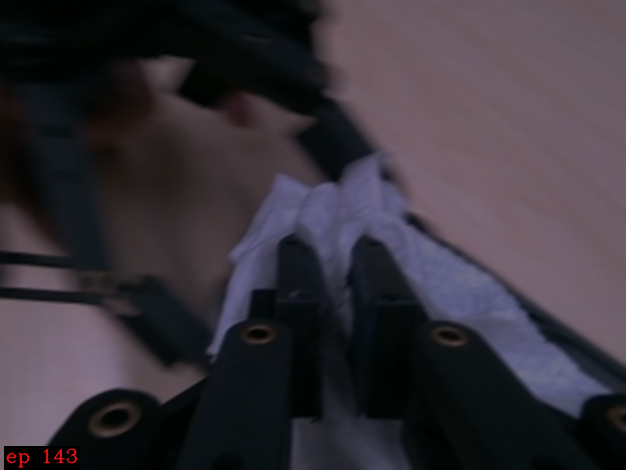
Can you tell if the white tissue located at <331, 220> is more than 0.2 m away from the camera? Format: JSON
{"estimate": false}
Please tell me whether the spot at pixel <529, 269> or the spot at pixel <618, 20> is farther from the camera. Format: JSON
{"estimate": "spot at pixel <618, 20>"}
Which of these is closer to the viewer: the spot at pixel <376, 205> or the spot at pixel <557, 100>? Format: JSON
{"estimate": "spot at pixel <376, 205>"}
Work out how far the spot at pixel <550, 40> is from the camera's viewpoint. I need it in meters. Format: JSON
{"estimate_m": 0.259}
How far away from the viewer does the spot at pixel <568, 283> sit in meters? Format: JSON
{"estimate_m": 0.162}
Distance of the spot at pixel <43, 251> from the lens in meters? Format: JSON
{"estimate_m": 0.156}
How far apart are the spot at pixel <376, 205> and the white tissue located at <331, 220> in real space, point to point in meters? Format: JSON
{"estimate_m": 0.015}
